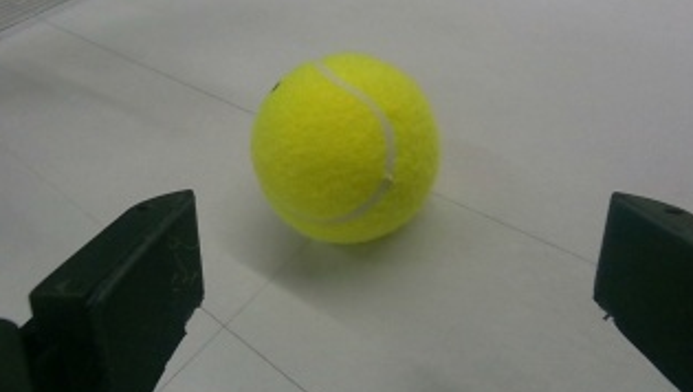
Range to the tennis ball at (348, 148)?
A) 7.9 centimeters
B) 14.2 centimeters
B) 14.2 centimeters
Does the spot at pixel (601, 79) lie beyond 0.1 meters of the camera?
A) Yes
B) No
A) Yes
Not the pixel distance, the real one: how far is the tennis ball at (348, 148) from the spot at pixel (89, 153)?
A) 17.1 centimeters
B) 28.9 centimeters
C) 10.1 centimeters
A) 17.1 centimeters
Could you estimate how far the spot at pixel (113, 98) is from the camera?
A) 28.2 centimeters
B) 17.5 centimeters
A) 28.2 centimeters
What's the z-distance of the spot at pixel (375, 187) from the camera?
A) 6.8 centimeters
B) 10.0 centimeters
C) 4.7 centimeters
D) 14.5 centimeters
D) 14.5 centimeters
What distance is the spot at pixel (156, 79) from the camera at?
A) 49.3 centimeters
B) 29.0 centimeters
B) 29.0 centimeters
